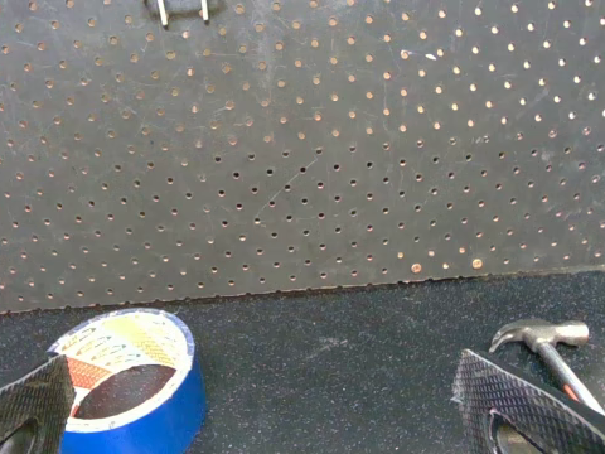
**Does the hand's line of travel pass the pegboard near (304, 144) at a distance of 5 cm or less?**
Yes

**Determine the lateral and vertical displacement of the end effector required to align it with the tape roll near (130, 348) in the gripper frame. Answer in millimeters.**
Left by 94 mm, down by 130 mm

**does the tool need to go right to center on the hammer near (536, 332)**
Yes

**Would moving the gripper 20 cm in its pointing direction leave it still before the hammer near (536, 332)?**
No

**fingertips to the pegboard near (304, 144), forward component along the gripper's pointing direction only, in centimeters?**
23.2 cm

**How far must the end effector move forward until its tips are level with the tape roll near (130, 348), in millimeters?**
135 mm

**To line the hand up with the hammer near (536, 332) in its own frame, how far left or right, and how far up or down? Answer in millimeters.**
Right by 181 mm, down by 117 mm

